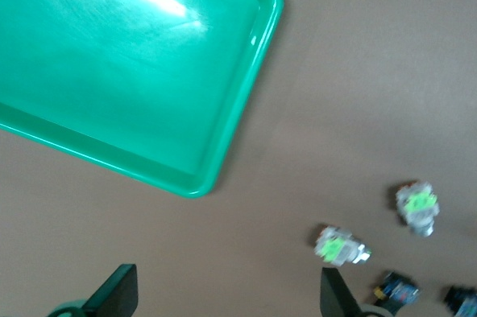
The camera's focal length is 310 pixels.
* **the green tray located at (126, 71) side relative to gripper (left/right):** Left.
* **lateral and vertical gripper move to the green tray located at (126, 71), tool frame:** Left by 0.126 m, up by 0.152 m.
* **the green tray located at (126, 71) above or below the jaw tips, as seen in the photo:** Above.
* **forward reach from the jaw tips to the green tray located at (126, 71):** 0.192 m.
